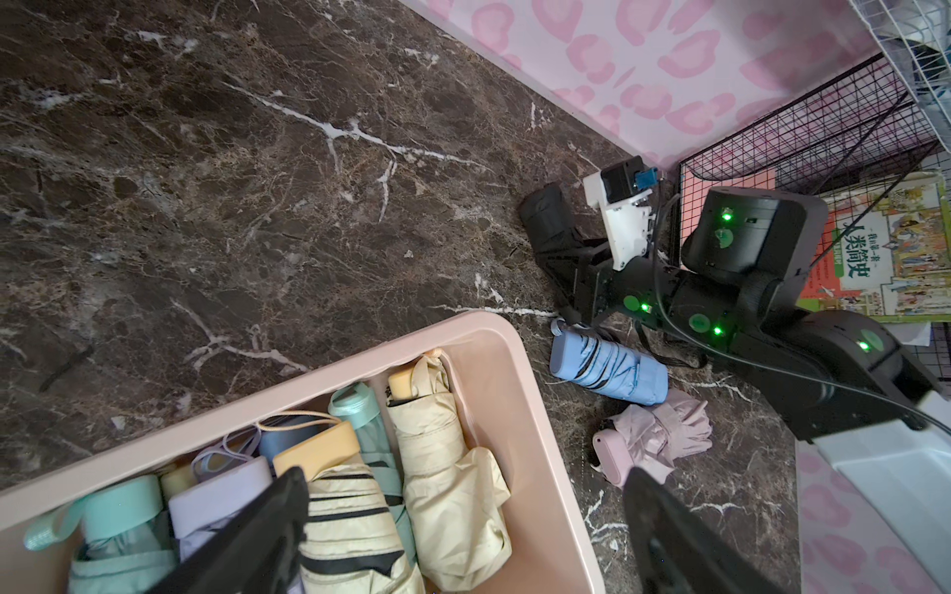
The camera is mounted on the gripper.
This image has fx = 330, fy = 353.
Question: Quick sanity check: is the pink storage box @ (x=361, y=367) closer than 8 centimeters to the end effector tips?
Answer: nope

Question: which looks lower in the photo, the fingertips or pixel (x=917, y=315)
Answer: the fingertips

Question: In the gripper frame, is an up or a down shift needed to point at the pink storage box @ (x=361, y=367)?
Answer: down

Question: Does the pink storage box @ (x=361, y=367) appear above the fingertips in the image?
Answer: yep

